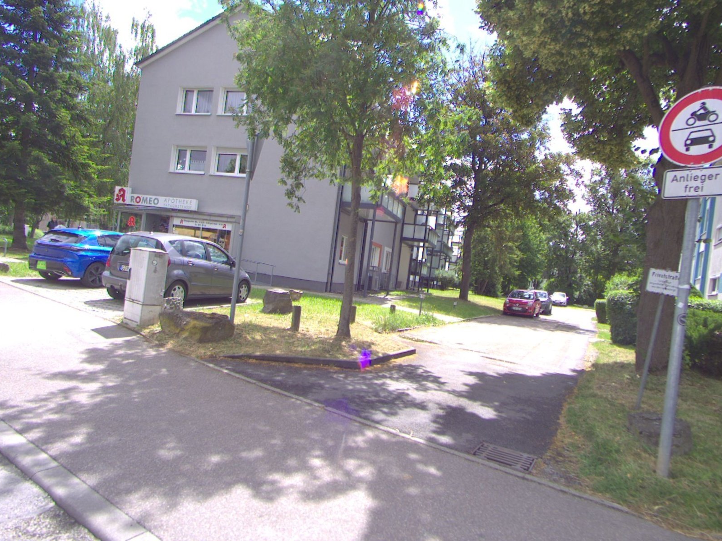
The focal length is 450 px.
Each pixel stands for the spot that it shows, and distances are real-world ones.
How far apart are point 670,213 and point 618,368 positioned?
310 centimetres

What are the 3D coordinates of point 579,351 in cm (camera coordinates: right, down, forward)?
(591, 213, 1193)

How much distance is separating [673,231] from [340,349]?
6035 millimetres

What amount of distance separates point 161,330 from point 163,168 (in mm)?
17674

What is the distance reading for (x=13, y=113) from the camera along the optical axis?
2069 centimetres

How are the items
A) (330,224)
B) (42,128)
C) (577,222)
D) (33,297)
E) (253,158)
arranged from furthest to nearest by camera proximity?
(577,222), (42,128), (330,224), (33,297), (253,158)

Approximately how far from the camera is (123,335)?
21.8 feet

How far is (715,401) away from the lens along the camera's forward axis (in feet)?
21.8

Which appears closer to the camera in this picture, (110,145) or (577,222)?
(110,145)

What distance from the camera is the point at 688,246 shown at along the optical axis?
803 centimetres

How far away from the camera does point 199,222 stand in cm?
2104

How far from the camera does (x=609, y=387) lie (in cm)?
716

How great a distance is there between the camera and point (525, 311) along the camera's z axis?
78.2 feet

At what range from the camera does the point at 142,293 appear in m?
7.05

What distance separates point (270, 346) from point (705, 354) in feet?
27.4

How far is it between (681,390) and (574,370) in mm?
2135

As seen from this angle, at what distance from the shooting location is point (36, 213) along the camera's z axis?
20788 millimetres

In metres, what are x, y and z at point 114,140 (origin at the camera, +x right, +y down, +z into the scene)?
(-15.17, -7.68, 27.80)

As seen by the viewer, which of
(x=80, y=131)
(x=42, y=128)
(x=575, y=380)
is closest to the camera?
(x=575, y=380)

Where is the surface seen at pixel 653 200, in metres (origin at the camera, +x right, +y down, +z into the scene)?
(5.31, -1.22, 8.07)

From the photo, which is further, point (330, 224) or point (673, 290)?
point (330, 224)

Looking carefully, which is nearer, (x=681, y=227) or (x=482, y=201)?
(x=681, y=227)

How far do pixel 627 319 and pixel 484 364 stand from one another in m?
7.37
